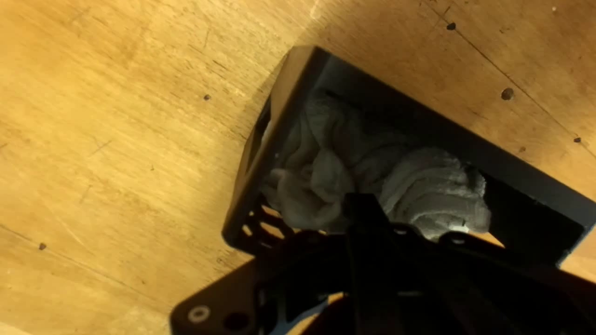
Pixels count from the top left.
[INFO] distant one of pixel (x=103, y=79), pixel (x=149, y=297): pixel (x=149, y=297)
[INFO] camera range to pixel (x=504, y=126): 268 millimeters
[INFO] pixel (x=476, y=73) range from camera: 253 millimeters
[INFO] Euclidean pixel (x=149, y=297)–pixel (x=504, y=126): 316 millimeters
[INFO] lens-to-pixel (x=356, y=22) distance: 235 millimeters
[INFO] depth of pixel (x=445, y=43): 245 millimeters
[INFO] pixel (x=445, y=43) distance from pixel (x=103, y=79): 238 millimeters
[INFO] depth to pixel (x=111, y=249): 264 millimeters
